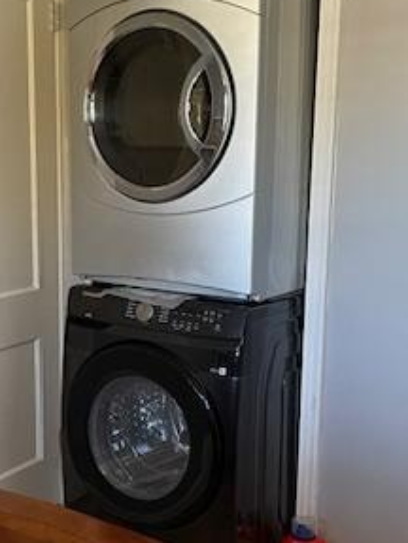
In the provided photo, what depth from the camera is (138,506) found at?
8.88 feet

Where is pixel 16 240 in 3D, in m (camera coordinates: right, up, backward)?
(-0.63, 0.11, -2.99)

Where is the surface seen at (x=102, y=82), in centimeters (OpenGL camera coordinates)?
(-31, 57, -271)

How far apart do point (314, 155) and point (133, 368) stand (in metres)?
0.82

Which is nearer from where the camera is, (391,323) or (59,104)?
(391,323)

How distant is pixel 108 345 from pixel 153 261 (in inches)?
11.9

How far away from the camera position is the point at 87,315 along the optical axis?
9.04 ft

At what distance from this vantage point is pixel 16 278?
3014 mm

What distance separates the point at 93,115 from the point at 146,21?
1.07 ft

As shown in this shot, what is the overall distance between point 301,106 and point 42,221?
1.00 metres

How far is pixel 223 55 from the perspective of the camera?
96.6 inches

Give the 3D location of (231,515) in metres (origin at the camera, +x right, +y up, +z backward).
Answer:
(0.08, -0.70, -2.57)

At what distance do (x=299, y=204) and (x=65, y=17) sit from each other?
1.08 m

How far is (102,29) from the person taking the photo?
2.66m

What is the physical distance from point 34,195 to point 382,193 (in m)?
1.18

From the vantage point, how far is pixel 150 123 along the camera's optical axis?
2649 millimetres

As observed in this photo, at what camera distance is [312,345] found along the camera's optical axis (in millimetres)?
2711

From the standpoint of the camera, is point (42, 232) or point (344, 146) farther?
point (42, 232)

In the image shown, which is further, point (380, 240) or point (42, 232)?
point (42, 232)

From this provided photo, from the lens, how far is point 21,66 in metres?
2.95

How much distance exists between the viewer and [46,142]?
308cm
